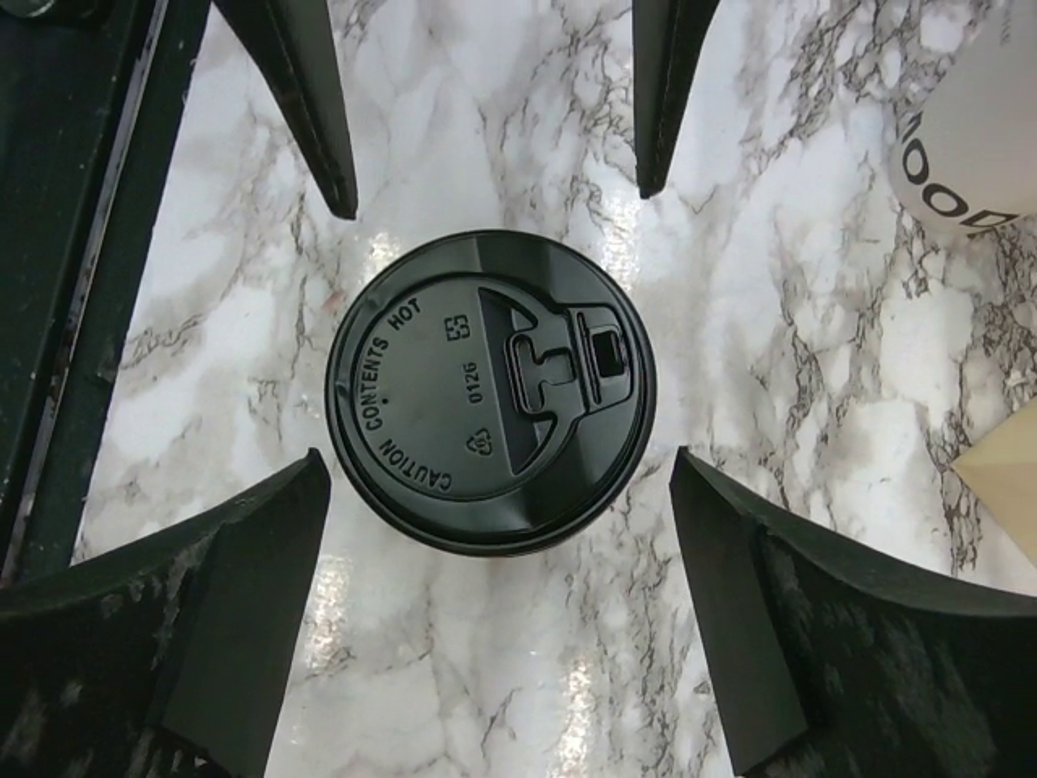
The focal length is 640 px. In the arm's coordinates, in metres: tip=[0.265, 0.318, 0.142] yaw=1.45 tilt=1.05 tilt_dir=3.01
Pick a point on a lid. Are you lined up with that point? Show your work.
Lid: pixel (491, 394)
Going straight down, the gripper lands at: (498, 478)
Offset right in the image ≈ -0.002 m
Offset up in the image ≈ 0.021 m
Image right, in the arm's axes = (cos(yaw), sin(yaw)) = (cos(1.45), sin(1.45)) = (0.121, 0.993)
Image up, in the arm's axes = (-sin(yaw), cos(yaw)) = (-0.993, 0.121)
Move = offset right × image right + offset up × image up = -0.002 × (0.121, 0.993) + 0.021 × (-0.993, 0.121) = (-0.021, 0.001) m
Target = tip + move = (0.265, 0.318) + (-0.021, 0.001) = (0.244, 0.319) m
Length of the move = √((-0.021)² + 0.001²) = 0.021 m
Lined up (within 0.02 m)? 0.021 ≥ 0.02, so no
